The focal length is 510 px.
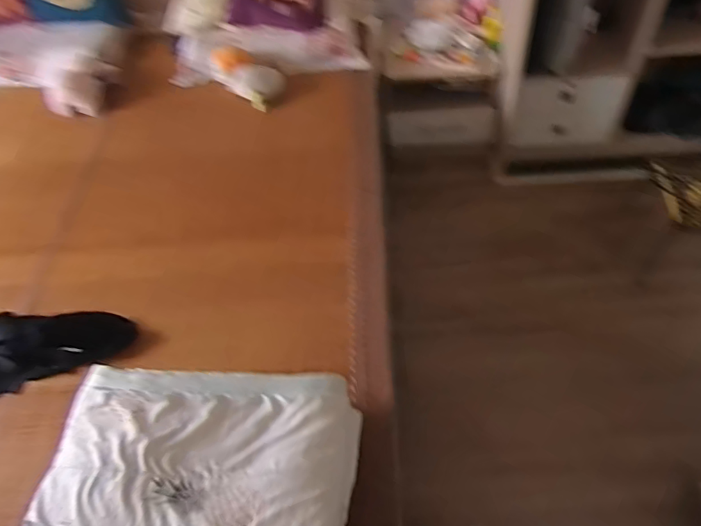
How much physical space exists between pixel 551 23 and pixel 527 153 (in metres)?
0.512

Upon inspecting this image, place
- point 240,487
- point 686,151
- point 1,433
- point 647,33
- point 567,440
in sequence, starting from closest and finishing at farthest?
point 240,487
point 1,433
point 567,440
point 647,33
point 686,151

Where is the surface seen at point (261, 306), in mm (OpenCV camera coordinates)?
(-212, 105, 1253)

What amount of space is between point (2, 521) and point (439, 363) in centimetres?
105.5

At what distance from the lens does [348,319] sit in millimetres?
1253

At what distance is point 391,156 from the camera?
2076 millimetres

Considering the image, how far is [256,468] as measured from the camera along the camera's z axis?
862mm

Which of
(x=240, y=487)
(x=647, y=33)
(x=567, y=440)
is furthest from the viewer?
(x=647, y=33)

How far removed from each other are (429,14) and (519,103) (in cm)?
52.3

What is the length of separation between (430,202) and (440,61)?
1.900ft

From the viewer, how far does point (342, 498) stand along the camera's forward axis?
2.804 ft

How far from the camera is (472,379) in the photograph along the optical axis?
1.467 meters

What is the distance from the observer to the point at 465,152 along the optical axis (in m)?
2.099

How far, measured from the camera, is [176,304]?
4.078 feet

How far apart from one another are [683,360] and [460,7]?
153.4 centimetres

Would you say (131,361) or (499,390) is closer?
(131,361)

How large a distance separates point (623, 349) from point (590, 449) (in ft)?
0.961

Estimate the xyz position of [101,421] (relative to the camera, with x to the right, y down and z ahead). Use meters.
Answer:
(-0.445, 0.286, 0.961)

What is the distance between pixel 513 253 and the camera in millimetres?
1570

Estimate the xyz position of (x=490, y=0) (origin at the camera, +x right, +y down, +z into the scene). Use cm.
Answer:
(54.8, -102.7, 193.6)

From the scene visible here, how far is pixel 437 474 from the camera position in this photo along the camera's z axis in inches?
56.12

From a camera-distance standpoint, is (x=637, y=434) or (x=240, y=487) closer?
(x=240, y=487)

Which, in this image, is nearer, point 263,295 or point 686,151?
point 263,295
